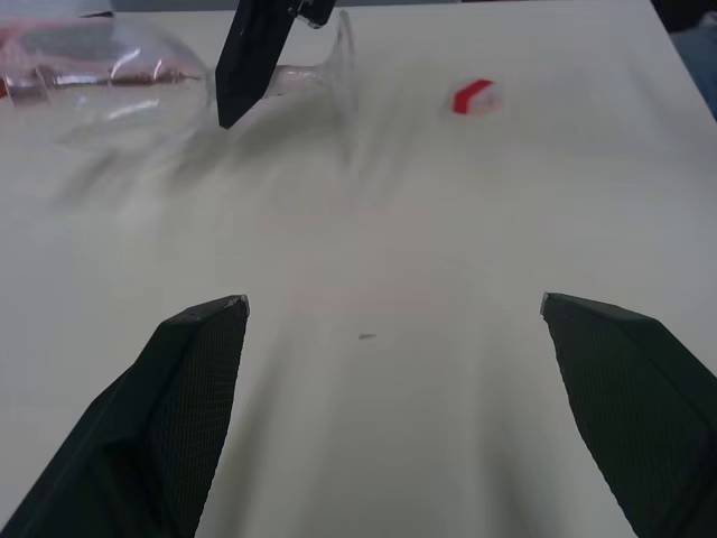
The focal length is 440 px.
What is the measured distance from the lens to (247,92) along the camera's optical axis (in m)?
0.25

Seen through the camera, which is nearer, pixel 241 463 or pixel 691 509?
pixel 691 509

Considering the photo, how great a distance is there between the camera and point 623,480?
72 mm

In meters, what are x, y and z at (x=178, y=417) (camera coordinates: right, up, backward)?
(-0.027, -0.022, -0.066)

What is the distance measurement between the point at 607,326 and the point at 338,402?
0.10m

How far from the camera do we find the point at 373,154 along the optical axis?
266 mm

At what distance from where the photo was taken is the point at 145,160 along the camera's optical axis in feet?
0.89

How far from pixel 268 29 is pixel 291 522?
0.755 ft

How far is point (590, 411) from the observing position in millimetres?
83

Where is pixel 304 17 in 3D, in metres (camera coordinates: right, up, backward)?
(-0.031, 0.143, -0.245)

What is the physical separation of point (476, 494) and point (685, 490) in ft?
0.24

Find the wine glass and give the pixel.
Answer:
(113, 84)

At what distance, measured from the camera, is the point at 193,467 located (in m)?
0.07

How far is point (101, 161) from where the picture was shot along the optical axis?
0.899 feet

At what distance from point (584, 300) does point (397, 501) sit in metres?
0.08

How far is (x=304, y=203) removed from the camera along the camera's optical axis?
23.6cm

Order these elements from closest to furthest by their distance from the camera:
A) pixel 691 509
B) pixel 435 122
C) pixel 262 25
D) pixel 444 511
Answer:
pixel 691 509 → pixel 444 511 → pixel 262 25 → pixel 435 122

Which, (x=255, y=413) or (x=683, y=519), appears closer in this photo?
(x=683, y=519)
